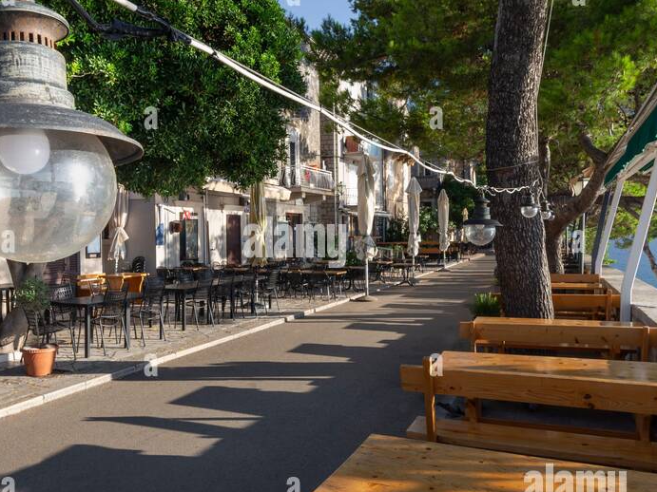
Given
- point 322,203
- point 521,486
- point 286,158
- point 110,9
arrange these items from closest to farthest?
point 521,486
point 110,9
point 286,158
point 322,203

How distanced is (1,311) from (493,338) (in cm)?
1025

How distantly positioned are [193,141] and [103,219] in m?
8.98

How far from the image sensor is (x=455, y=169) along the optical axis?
60920mm

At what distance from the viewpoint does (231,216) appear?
80.8 feet

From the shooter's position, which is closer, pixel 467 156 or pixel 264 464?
pixel 264 464

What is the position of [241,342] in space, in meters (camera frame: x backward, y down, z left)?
(-11.35, 1.93, 1.73)

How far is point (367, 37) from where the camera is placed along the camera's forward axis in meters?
14.2

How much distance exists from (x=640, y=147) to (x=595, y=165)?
22.9ft

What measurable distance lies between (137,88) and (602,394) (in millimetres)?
7695

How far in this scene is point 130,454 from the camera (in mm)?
5461

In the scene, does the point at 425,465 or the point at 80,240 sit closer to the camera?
the point at 80,240

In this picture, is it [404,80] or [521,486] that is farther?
[404,80]

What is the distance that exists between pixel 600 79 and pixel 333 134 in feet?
81.8

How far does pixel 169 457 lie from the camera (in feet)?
17.7

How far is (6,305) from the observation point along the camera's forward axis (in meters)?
12.8

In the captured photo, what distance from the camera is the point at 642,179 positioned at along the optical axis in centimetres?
1494

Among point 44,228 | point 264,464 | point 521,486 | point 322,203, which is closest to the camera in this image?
point 44,228

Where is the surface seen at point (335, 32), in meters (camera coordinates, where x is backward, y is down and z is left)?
(-14.59, -5.14, -0.12)

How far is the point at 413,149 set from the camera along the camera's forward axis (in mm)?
15657

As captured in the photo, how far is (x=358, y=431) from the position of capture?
618 cm

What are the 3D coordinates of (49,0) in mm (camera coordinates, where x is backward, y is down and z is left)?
(-7314, -3050, 3494)

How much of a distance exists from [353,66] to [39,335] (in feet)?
30.6
